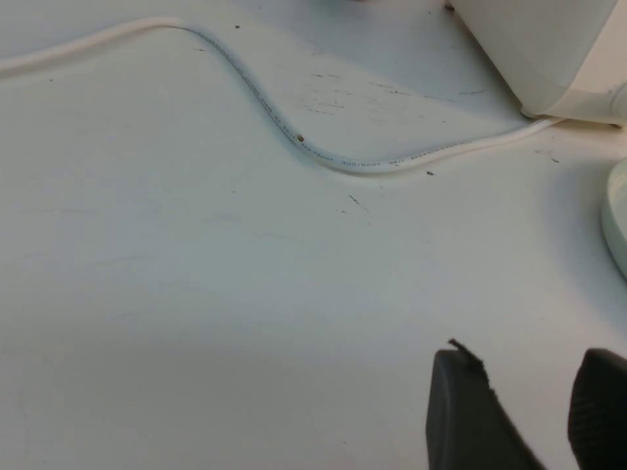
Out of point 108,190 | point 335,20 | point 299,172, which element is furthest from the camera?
point 335,20

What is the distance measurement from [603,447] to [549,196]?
0.924ft

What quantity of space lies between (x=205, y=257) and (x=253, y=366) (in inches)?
2.26

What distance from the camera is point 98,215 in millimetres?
259

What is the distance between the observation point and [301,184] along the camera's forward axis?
30.9cm

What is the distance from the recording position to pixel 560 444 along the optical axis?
0.778 ft

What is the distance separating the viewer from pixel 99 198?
266 mm

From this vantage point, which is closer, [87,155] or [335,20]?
[87,155]

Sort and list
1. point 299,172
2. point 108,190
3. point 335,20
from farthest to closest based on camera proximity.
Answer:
1. point 335,20
2. point 299,172
3. point 108,190

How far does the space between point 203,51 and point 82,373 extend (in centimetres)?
24.1

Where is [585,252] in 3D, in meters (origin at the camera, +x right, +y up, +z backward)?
(0.149, -0.010, -0.330)

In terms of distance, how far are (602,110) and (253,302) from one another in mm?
289

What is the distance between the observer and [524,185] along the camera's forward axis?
1.192 feet

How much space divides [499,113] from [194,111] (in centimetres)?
21.7

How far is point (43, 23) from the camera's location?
1.180 feet

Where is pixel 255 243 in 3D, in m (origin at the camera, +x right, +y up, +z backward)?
(-0.027, -0.004, -0.270)

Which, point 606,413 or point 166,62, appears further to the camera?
point 166,62

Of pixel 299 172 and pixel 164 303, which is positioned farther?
pixel 299 172

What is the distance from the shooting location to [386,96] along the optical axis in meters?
0.398

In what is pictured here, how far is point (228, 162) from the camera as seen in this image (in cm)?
30.7

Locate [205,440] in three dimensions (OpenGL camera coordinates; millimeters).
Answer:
(-37, -70, -200)

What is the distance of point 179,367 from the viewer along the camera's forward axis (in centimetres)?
21.7

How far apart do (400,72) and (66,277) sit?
0.286m
